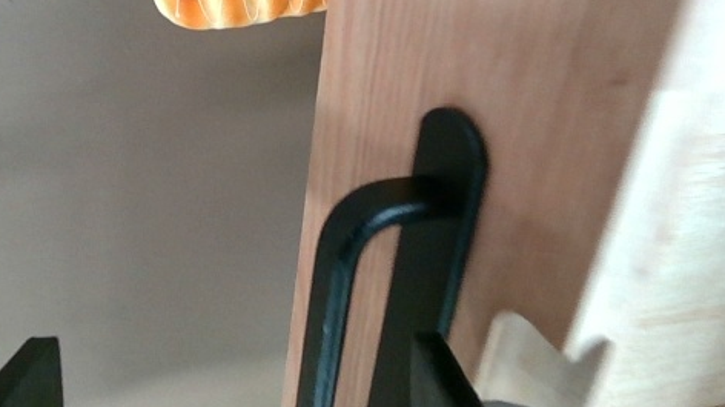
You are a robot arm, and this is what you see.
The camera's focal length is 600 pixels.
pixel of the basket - can't see any basket
slim black bar handle in frame - Y
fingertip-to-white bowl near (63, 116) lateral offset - not found
